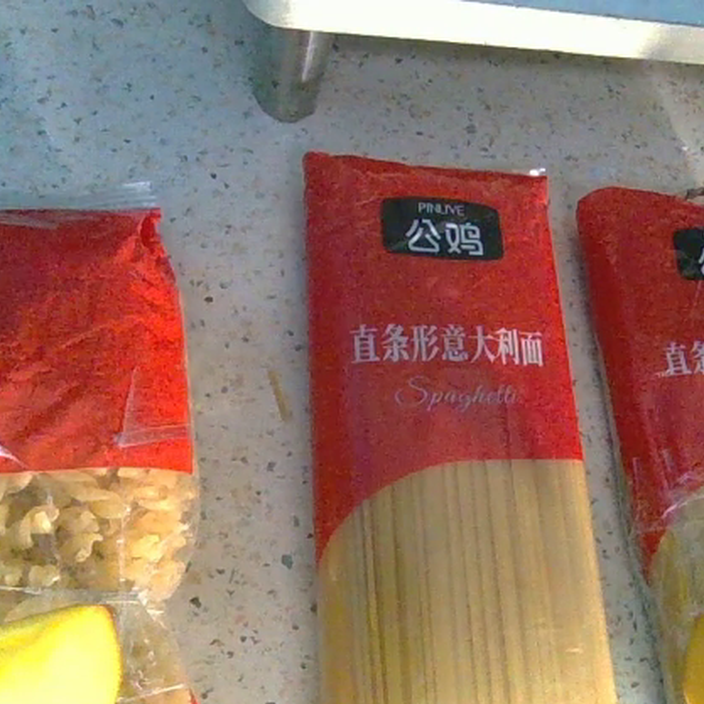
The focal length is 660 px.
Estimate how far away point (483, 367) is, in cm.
19.8
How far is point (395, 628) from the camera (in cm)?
17.5
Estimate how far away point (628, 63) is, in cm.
29.2
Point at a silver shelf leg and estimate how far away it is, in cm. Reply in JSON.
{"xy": [294, 58], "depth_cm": 20.9}
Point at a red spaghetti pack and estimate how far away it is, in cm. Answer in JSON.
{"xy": [24, 485], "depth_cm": 14.0}
